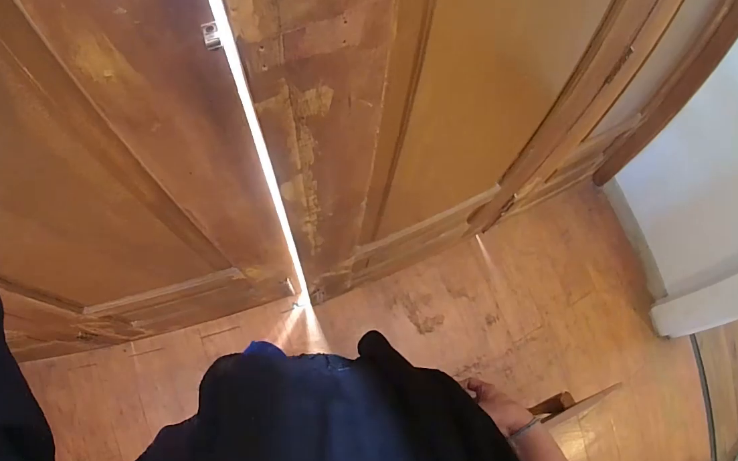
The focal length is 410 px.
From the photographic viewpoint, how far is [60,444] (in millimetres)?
1084

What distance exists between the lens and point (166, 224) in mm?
557

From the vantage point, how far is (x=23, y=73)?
0.222 meters

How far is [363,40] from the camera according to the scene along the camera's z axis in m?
0.311

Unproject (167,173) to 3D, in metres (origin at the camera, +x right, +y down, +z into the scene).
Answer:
(-0.237, -0.065, 0.441)

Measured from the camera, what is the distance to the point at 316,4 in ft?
0.826

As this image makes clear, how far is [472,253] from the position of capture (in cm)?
155.1

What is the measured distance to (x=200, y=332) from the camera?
4.438ft

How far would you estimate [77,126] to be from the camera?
0.309 metres

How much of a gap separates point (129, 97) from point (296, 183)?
0.237 meters

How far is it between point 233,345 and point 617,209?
5.368 feet

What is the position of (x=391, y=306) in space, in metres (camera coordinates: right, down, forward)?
(0.086, 0.269, 1.458)

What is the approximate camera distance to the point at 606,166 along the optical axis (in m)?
1.493

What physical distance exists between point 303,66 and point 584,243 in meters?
1.611

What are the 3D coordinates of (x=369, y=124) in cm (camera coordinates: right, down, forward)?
(0.2, -11.4, 44.1)
